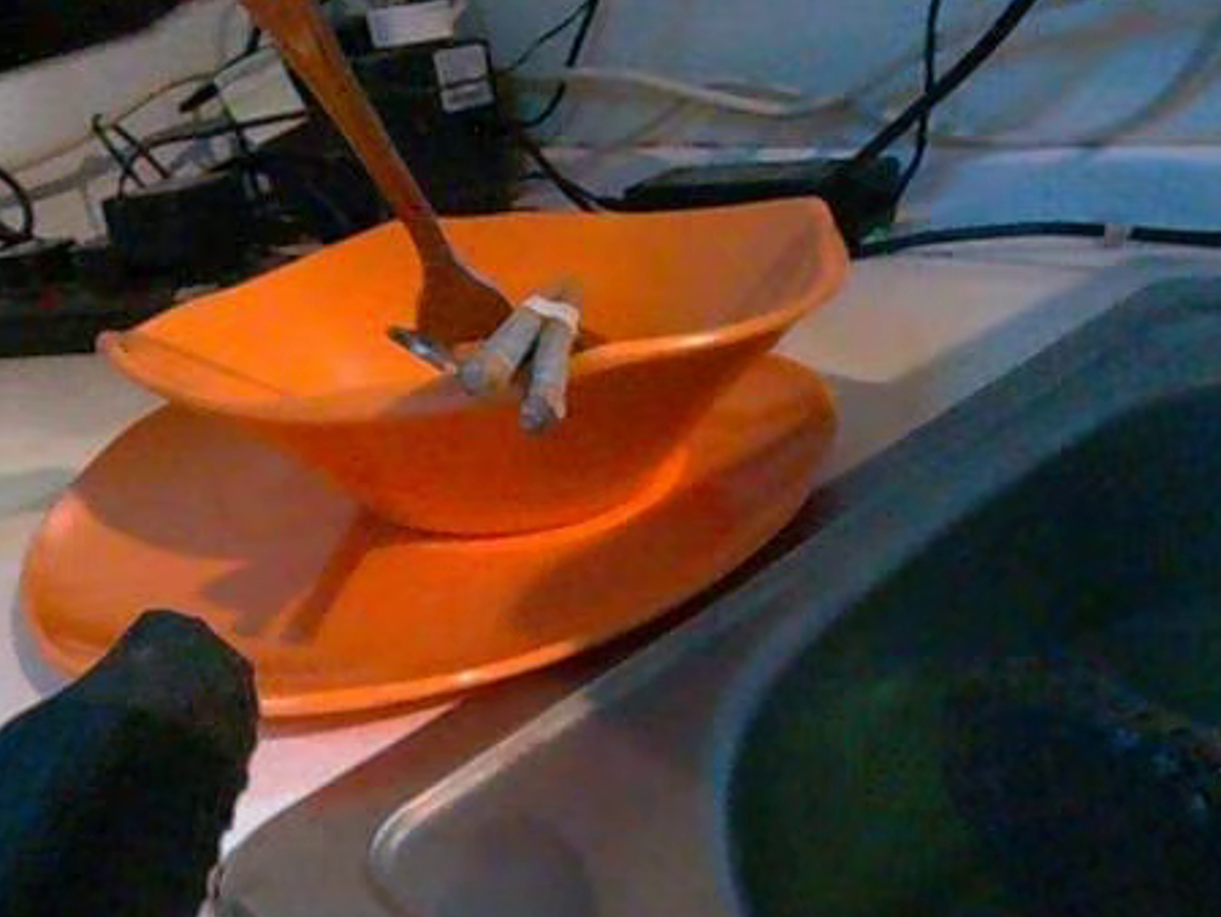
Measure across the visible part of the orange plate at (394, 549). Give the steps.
Physical size ≈ 20.1 cm
Opposite edges: (23, 581), (791, 515)
Apparent size = √((791 - 23)² + (581 - 515)²) = 771 px
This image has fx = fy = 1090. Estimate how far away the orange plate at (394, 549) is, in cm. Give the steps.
Depth = focal length × physical size / apparent size = 1090 × 20.1 / 771 = 28.4 cm
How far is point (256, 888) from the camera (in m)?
0.189
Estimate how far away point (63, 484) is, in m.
0.387
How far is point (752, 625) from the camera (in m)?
0.248
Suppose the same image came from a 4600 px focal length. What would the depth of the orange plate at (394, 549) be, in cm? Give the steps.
Depth = focal length × physical size / apparent size = 4600 × 20.1 / 771 = 119.9 cm
